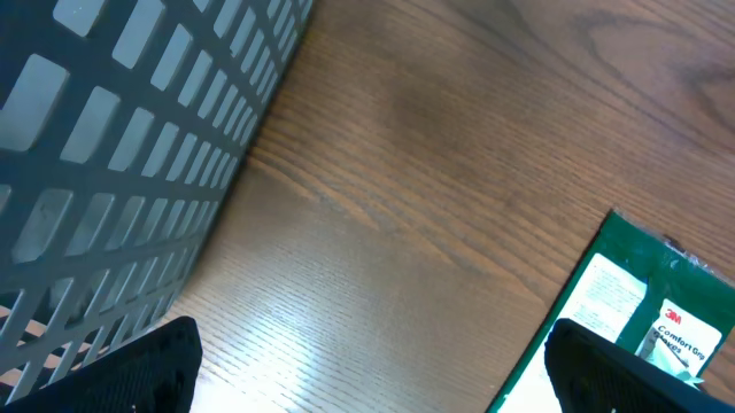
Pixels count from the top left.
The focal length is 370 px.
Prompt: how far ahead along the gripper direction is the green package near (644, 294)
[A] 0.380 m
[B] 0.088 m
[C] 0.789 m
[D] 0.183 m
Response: D

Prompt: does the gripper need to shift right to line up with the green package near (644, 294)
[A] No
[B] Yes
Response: B

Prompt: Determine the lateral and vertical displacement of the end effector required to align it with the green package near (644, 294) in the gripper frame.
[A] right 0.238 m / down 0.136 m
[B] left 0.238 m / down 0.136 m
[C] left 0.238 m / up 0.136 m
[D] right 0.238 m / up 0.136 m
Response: A

